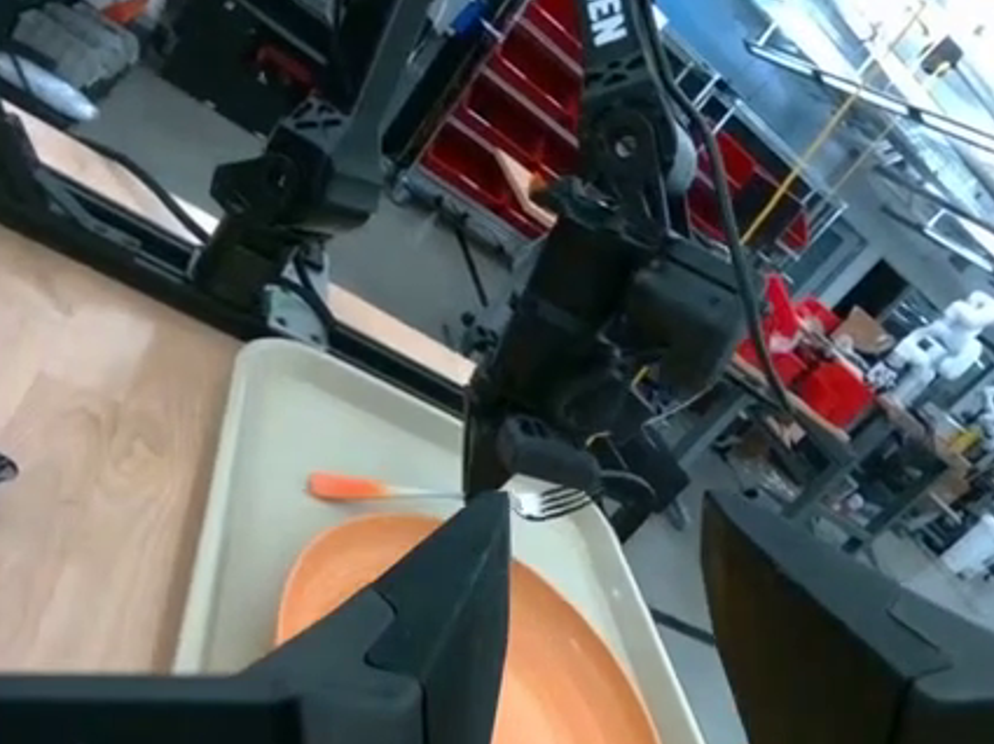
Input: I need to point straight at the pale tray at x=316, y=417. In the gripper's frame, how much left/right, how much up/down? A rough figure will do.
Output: Left: 16cm, down: 14cm
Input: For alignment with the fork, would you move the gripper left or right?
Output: Left
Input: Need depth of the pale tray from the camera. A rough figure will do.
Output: 52cm
